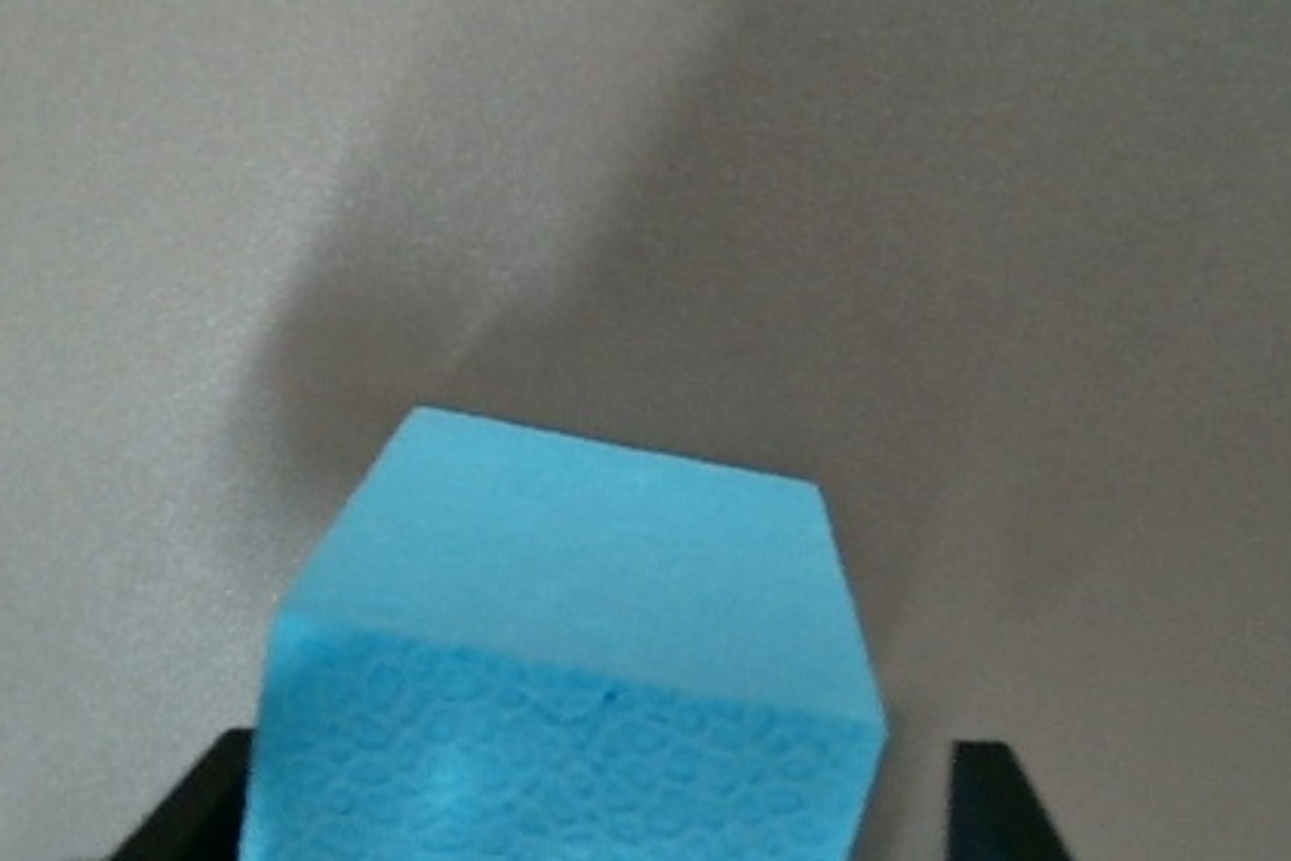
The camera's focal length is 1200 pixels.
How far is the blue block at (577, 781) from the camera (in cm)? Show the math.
True size ≈ 5.8 cm
Edge pixels: (260, 735), (856, 822)
Size in the image = √((856 − 260)² + (822 − 735)²) = 602 px
Distance from the camera = focal length × true size / size in the image = 1200 × 5.8 / 602 = 11.6 cm
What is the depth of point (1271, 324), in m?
0.167
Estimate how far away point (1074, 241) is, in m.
0.164
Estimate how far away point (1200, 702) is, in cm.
18.3
